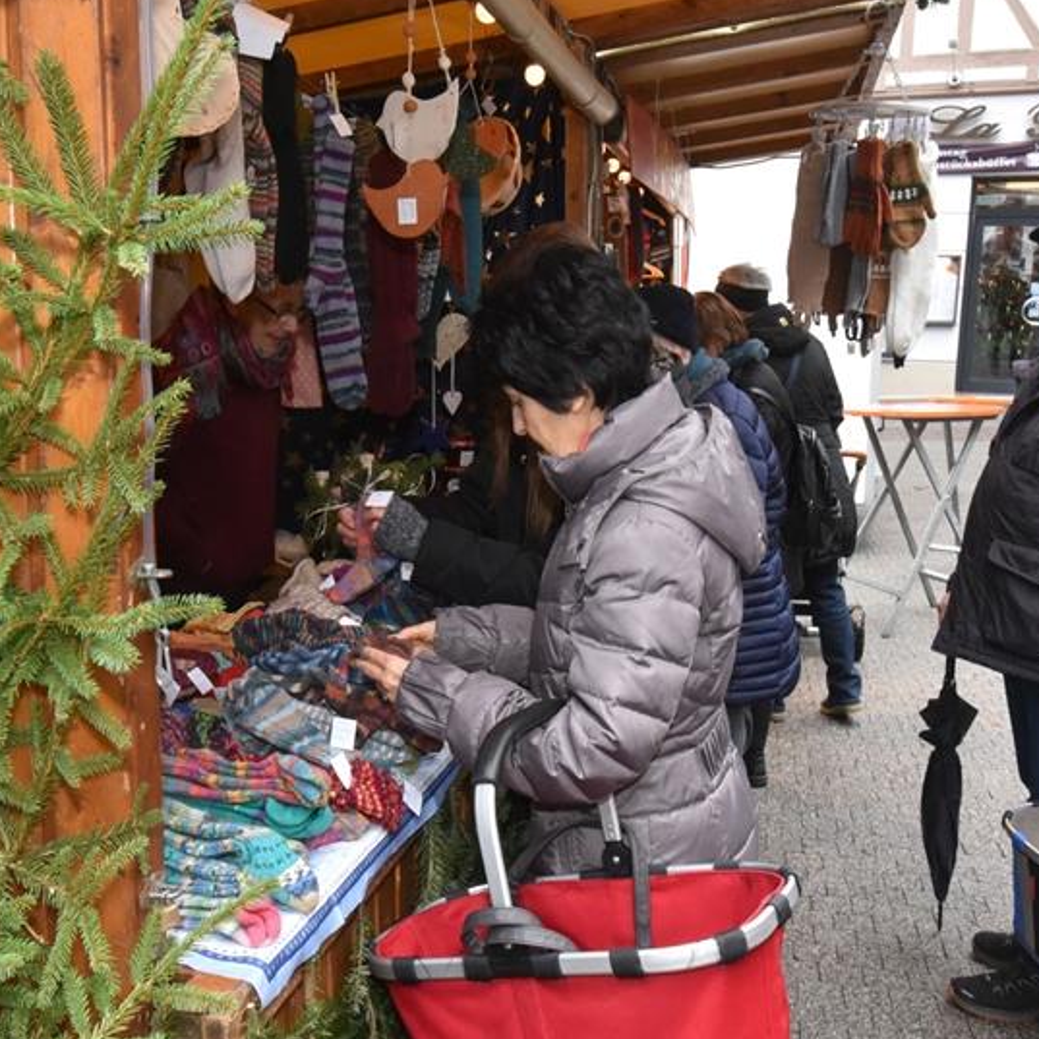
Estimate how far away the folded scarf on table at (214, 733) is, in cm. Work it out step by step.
Endpoints: (161, 741), (255, 751)
Physical size ≈ 18.5 cm
Size in pixels = √((255 − 161)² + (751 − 741)²) = 95 px
Focal length ≈ 1240 px
Distance from the camera = focal length × physical size / size in pixels = 1240 × 18.5 / 95 = 241.5 cm
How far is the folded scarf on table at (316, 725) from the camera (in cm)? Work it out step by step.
Endpoints: (224, 691), (405, 766)
Physical size ≈ 38.2 cm
Size in pixels = √((405 − 224)² + (766 − 691)²) = 196 px
Distance from the camera = focal length × physical size / size in pixels = 1240 × 38.2 / 196 = 241.7 cm
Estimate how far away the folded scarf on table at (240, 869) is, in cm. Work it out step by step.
Endpoints: (163, 857), (314, 874)
Physical size ≈ 24.5 cm
Size in pixels = √((314 − 163)² + (874 − 857)²) = 152 px
Distance from the camera = focal length × physical size / size in pixels = 1240 × 24.5 / 152 = 199.9 cm
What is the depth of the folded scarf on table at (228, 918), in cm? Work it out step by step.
Endpoints: (151, 896), (283, 922)
Physical size ≈ 20.3 cm
Size in pixels = √((283 − 151)² + (922 − 896)²) = 135 px
Distance from the camera = focal length × physical size / size in pixels = 1240 × 20.3 / 135 = 186.5 cm
